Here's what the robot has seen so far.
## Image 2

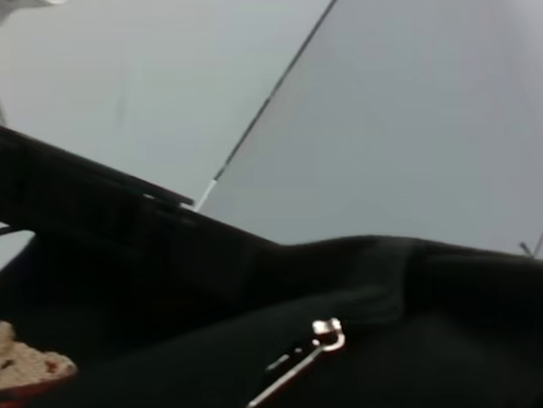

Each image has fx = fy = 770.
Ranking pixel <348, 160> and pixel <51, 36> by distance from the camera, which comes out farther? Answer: Pixel <348, 160>
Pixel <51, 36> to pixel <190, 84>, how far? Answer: 179 millimetres
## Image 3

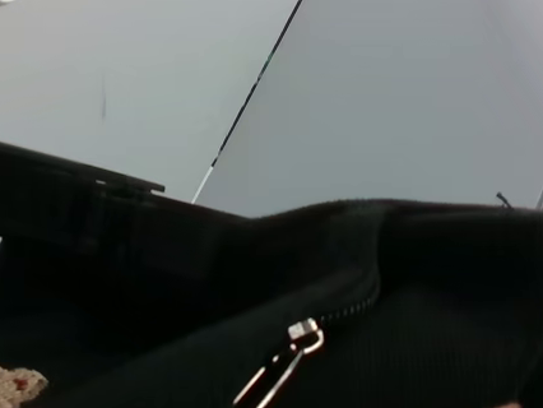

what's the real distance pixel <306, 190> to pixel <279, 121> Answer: 116 millimetres
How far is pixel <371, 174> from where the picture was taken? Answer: 787 millimetres
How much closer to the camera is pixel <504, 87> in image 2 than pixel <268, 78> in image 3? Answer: 133 millimetres
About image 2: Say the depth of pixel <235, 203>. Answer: 904 millimetres
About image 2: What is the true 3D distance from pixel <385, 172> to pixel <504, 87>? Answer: 149 millimetres
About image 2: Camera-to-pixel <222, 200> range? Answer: 918 millimetres
